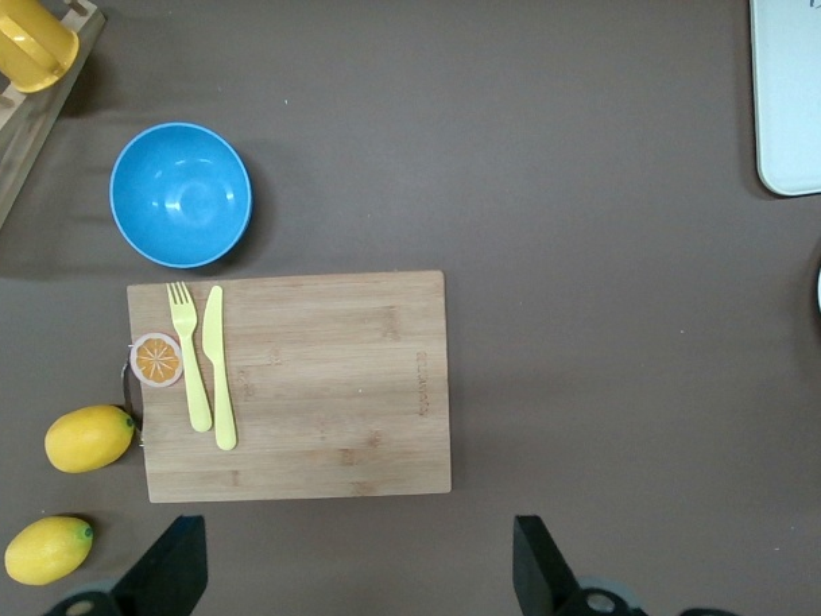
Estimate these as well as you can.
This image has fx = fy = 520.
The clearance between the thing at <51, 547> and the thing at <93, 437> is 2.5 in.
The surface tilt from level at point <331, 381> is 0 deg.
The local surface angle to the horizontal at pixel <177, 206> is 14 deg.
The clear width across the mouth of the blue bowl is 4.8 in.
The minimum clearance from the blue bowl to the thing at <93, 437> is 6.3 in.
